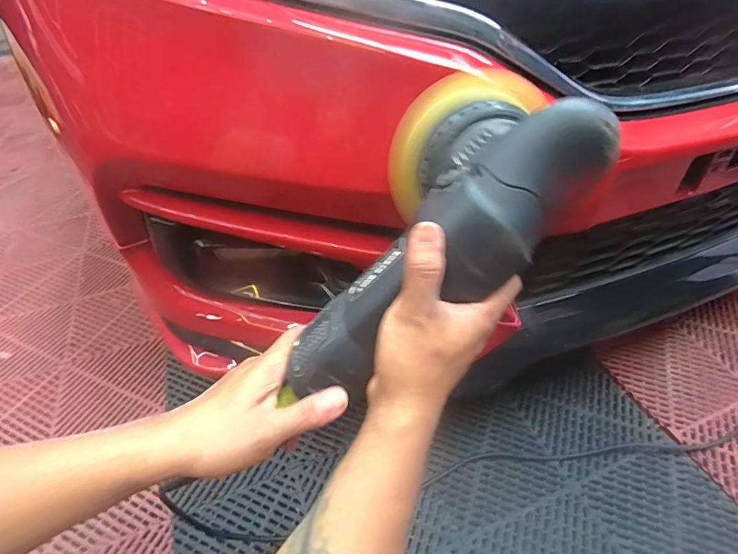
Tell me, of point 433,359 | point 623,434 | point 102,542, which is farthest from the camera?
point 623,434

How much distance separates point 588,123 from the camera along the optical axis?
266mm

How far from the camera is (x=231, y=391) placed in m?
0.312

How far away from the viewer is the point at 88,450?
11.12 inches

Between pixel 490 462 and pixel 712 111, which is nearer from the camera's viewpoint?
pixel 712 111

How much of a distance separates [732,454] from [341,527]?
0.757 metres

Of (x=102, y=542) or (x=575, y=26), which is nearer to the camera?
(x=575, y=26)

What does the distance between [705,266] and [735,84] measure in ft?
1.478

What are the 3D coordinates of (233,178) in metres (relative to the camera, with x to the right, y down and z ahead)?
(-0.138, -0.100, 0.422)

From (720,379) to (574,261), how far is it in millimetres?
495

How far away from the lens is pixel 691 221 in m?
0.592

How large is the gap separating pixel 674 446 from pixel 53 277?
4.616 feet

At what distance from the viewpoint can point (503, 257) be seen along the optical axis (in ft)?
0.925

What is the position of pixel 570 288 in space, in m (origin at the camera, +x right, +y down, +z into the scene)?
(0.292, 0.017, 0.602)

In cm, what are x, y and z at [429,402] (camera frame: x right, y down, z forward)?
(4.1, 8.5, 28.1)

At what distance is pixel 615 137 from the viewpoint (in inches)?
10.55

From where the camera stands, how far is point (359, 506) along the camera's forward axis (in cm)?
26.5

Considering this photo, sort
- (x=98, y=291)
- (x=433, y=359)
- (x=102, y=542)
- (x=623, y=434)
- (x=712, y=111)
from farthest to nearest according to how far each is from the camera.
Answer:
(x=98, y=291)
(x=623, y=434)
(x=102, y=542)
(x=712, y=111)
(x=433, y=359)

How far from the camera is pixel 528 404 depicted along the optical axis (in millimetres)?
758

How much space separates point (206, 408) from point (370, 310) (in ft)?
0.457

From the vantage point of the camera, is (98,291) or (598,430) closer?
(598,430)

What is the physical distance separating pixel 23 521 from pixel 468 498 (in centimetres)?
56.3

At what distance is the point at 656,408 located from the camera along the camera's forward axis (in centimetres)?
74.8
